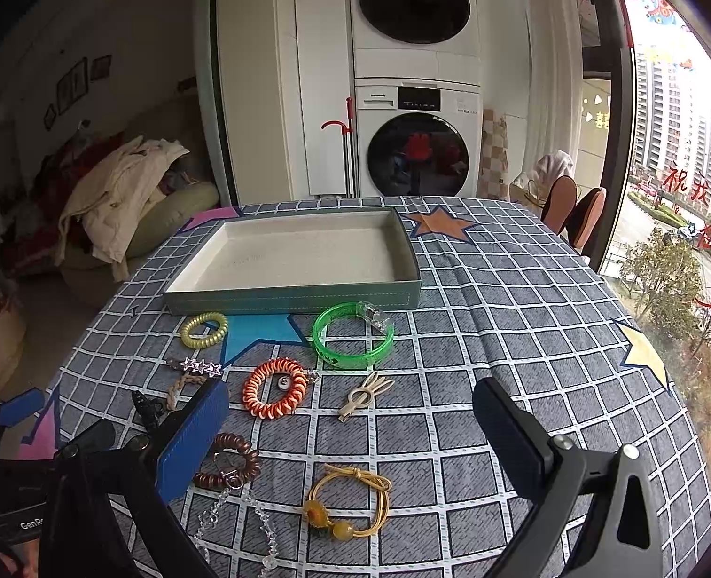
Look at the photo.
Determine the distance from the spot at (489, 192) to the spot at (347, 86). (in centimetres) Answer: ~90.5 cm
Determine the distance from the spot at (319, 407) to the spot at (449, 371). (in centimetres) Answer: ~11.4 cm
Determine the distance from the spot at (442, 186) to the spot at (420, 395). (in centimetres) Answer: ~133.3 cm
Which one is less deep in the scene, the spot at (442, 186) or the spot at (435, 300)? Answer: The spot at (435, 300)
Depth reading at the spot at (319, 407) in centimetres? Answer: ~21.1 cm
